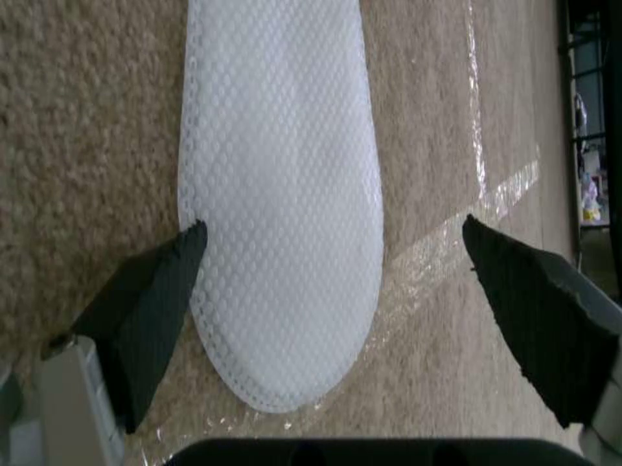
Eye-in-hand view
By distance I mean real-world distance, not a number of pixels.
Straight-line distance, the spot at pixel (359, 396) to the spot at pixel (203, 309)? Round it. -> Roughly 13 centimeters
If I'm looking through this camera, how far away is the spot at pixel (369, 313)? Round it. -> Roughly 22 centimeters
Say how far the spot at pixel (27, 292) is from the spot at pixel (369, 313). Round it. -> Roughly 18 centimeters
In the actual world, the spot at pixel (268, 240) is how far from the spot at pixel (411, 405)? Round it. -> Roughly 19 centimeters
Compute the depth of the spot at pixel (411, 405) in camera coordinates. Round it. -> Roughly 27 centimeters
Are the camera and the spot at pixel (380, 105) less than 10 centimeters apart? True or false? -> False
